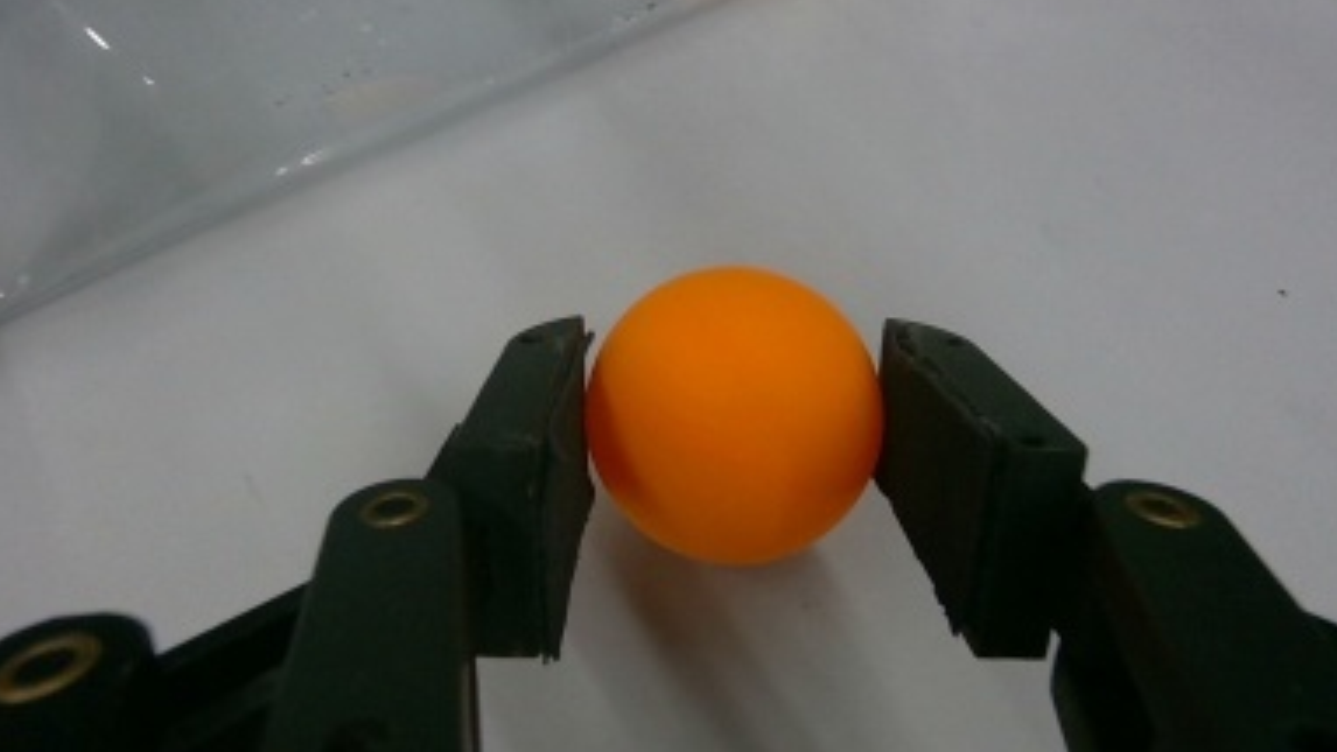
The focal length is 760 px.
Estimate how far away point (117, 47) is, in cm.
16.1
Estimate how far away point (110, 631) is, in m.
0.054
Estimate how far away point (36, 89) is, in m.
0.155
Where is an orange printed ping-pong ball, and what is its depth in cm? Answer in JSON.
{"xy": [729, 396], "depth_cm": 7.3}
